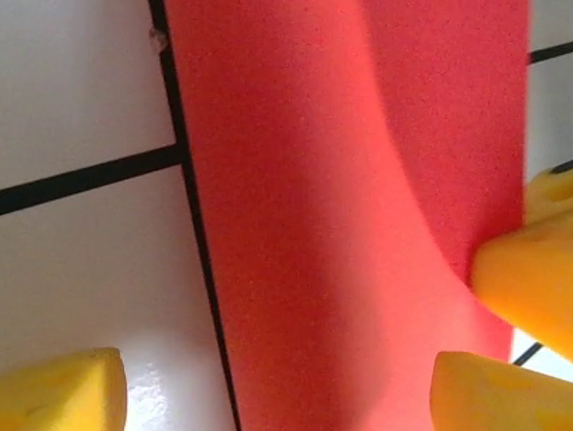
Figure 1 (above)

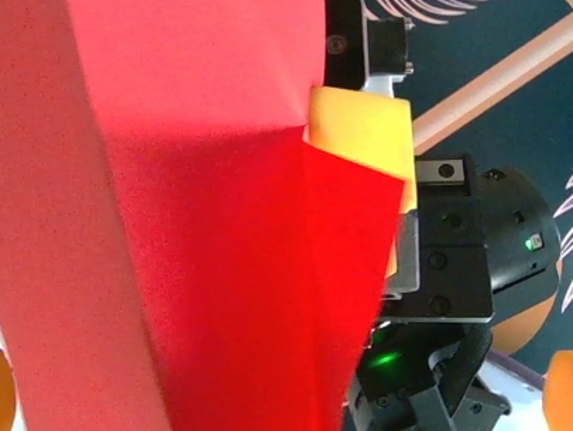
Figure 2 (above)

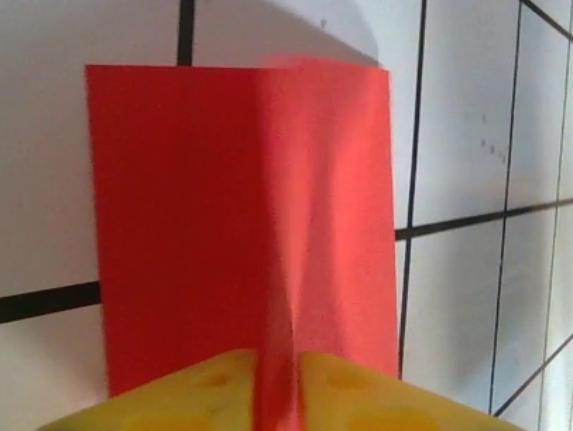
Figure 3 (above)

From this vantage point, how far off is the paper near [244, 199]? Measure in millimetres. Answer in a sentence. Measured from the camera, the paper near [244, 199] is 115 millimetres away.
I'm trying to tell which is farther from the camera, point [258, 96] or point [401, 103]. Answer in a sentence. Of point [258, 96] and point [401, 103], the one with the larger depth is point [401, 103].
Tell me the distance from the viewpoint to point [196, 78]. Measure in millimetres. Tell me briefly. Point [196, 78] lies at roughly 103 millimetres from the camera.
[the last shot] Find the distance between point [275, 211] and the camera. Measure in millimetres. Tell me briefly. Point [275, 211] is at a depth of 124 millimetres.
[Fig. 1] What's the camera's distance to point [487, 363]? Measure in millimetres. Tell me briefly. Judging by eye, point [487, 363] is 87 millimetres from the camera.
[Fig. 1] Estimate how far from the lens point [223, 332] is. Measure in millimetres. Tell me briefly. The range from the camera to point [223, 332] is 116 millimetres.
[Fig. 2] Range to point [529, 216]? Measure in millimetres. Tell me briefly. Point [529, 216] sits 267 millimetres from the camera.
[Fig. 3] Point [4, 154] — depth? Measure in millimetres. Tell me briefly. Along the camera's viewing axis, point [4, 154] is 79 millimetres out.
